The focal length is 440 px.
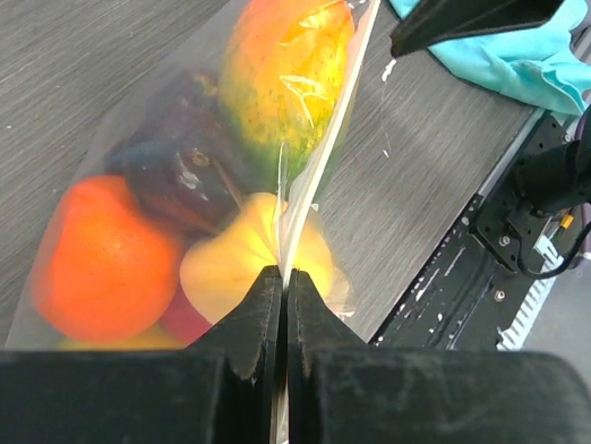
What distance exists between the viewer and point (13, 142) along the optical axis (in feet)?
0.973

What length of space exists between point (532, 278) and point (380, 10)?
1.025 feet

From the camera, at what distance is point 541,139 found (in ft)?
1.651

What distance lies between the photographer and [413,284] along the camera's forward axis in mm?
402

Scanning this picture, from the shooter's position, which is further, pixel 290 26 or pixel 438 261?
pixel 438 261

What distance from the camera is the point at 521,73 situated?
47.6 centimetres

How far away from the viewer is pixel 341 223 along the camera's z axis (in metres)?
0.385

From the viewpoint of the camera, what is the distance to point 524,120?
0.513 metres

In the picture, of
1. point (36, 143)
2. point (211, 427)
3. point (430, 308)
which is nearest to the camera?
point (211, 427)

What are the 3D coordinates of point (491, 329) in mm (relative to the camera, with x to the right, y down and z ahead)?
(187, 102, 423)

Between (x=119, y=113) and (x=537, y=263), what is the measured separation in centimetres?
42.3

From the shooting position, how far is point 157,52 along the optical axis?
353 mm

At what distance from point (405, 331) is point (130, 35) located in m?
0.333

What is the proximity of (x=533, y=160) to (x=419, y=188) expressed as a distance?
0.134 m

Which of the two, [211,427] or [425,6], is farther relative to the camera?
[425,6]

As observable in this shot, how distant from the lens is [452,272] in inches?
16.61

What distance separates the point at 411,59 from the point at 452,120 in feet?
0.250

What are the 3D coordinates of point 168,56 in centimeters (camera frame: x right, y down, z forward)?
(-10.3, -13.3, 35.6)

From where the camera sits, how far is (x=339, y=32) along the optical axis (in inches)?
6.67

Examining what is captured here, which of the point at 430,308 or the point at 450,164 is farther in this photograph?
the point at 450,164

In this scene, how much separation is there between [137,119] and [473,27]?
0.782 ft

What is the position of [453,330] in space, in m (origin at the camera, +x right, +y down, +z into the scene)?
(0.144, 0.099, 0.406)

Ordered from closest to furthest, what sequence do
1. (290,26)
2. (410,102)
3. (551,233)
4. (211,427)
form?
1. (211,427)
2. (290,26)
3. (410,102)
4. (551,233)
